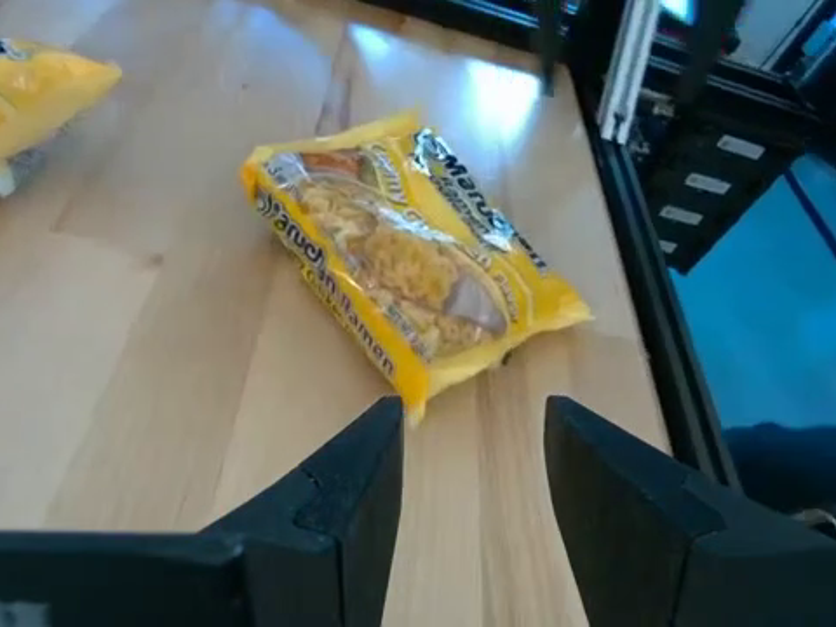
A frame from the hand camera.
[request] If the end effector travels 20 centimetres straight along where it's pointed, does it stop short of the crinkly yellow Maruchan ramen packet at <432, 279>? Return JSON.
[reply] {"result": false}
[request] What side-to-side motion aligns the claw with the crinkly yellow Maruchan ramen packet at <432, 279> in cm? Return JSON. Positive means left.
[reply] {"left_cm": 0.5}
